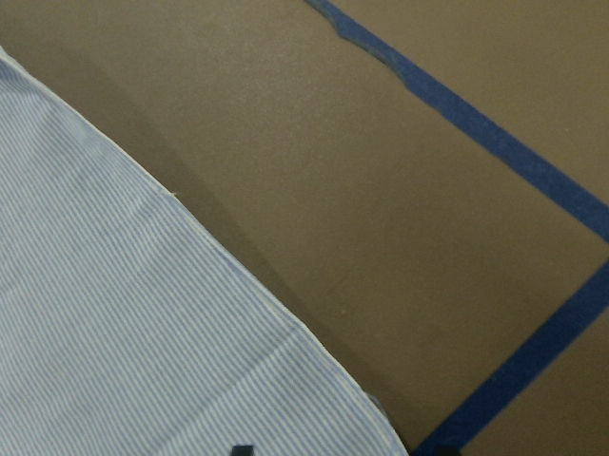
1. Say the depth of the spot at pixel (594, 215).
roughly 15.2 centimeters
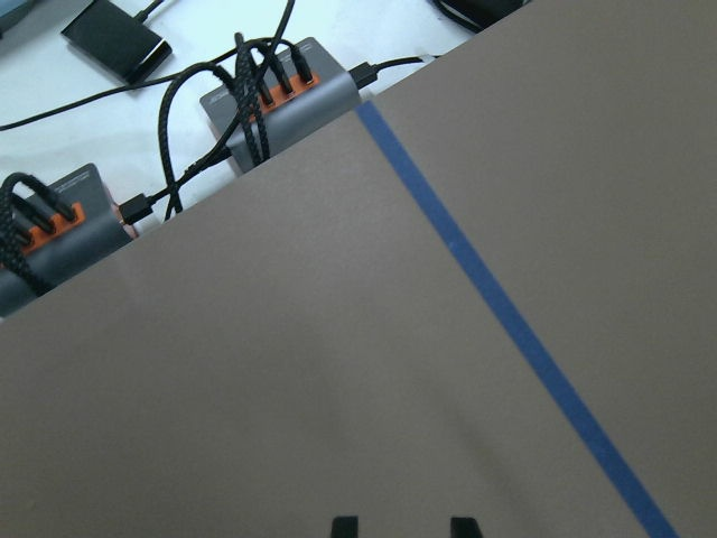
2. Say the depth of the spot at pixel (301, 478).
roughly 21.9 centimeters
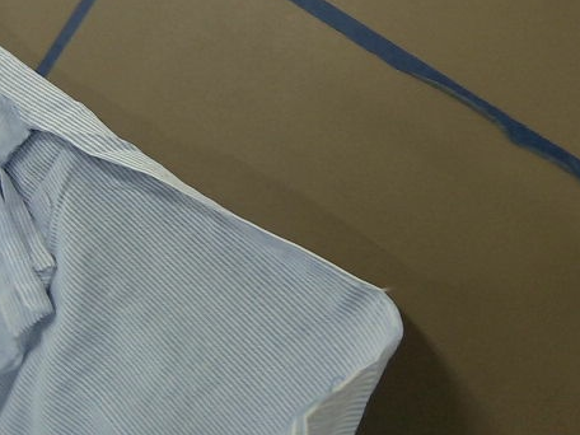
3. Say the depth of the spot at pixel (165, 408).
roughly 31.6 centimeters
